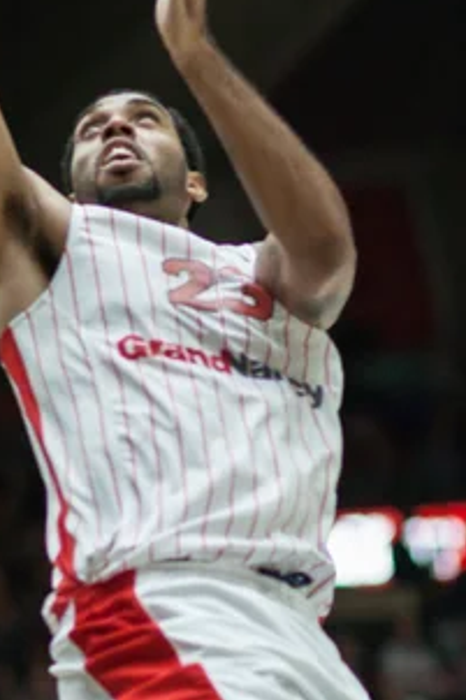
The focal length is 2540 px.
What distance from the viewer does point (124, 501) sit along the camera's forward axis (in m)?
4.07

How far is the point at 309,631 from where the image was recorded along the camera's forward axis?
413 centimetres

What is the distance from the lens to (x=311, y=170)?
4086mm

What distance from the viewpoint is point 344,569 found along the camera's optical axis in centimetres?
1756

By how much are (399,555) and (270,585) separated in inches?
529

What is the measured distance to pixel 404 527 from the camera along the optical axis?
1773cm

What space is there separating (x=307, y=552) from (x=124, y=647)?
34 centimetres

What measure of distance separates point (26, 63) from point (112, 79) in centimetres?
65

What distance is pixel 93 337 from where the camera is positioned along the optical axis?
4197 millimetres

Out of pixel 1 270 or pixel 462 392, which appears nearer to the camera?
pixel 1 270

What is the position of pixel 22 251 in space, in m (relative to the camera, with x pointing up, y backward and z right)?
(0.17, -4.25, -0.35)

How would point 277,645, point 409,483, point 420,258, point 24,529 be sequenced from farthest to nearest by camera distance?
point 420,258 → point 409,483 → point 24,529 → point 277,645

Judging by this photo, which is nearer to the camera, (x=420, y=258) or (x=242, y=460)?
(x=242, y=460)

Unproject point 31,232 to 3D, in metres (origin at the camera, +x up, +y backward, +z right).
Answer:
(0.20, -4.27, -0.34)

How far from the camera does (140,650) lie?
4.01 meters

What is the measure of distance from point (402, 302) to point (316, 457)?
1727 cm

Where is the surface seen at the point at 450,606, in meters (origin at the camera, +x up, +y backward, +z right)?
(-1.65, -16.49, 1.41)

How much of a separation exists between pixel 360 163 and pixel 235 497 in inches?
680

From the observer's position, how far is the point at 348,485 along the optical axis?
17.9 m

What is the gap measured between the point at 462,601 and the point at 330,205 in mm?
12602

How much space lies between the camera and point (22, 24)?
18.1 m

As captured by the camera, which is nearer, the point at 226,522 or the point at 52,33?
the point at 226,522

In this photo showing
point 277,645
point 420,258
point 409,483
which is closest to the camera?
point 277,645
